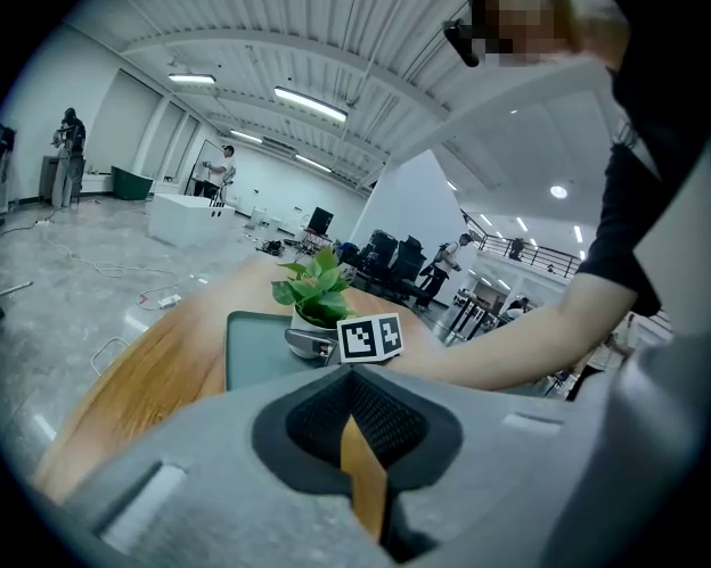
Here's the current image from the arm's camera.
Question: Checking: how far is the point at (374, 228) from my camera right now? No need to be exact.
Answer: Estimated at 338 cm.

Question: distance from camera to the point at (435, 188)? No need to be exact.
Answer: Close to 361 cm.

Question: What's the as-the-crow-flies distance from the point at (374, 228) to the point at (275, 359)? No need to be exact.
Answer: About 338 cm.

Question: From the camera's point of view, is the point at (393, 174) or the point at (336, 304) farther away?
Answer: The point at (393, 174) is further.

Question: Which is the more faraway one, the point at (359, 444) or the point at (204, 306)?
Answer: I think the point at (204, 306).

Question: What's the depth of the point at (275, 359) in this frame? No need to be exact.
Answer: I'd estimate 30 cm.

